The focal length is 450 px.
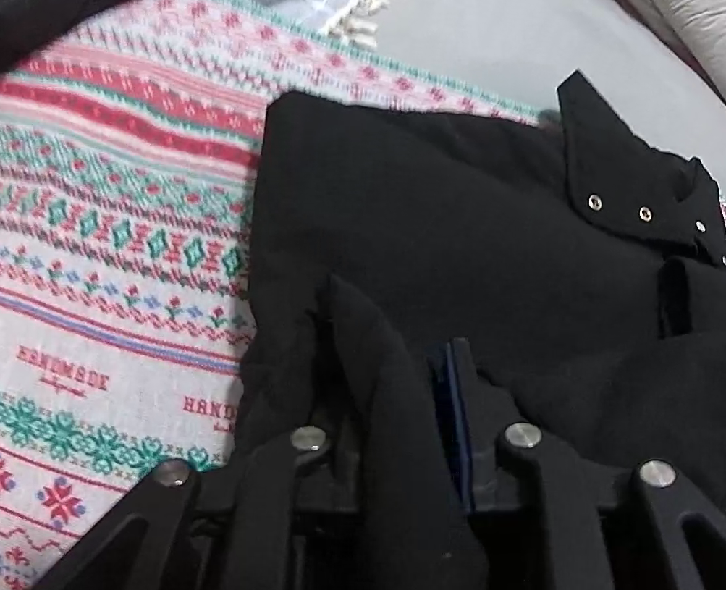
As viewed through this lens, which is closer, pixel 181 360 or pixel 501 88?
pixel 181 360

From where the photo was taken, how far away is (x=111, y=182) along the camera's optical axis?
0.18m

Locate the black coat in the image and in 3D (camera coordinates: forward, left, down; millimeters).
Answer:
(467, 234), at (191, -46, -27)

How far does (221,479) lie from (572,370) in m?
0.16

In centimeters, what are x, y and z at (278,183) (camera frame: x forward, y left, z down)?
(17.9, 3.6, -4.5)

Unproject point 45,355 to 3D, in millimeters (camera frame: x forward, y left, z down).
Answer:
(137, 121, 26)

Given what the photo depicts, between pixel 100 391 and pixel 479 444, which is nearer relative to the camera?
pixel 479 444

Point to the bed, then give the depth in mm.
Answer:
(503, 2), 494 mm

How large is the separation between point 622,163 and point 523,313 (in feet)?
0.59

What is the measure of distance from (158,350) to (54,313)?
4.8cm

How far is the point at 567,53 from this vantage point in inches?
18.69

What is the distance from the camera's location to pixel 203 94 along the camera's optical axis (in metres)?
0.23

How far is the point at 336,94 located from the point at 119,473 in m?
0.25

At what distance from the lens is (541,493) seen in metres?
0.07

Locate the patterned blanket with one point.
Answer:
[31, 257]

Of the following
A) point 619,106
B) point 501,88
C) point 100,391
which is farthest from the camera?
point 619,106

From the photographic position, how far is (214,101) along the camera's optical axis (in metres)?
0.23

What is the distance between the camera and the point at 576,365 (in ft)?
0.62

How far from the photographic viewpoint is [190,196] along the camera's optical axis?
19.6 centimetres

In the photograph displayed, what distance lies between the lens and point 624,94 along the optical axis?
0.48 m
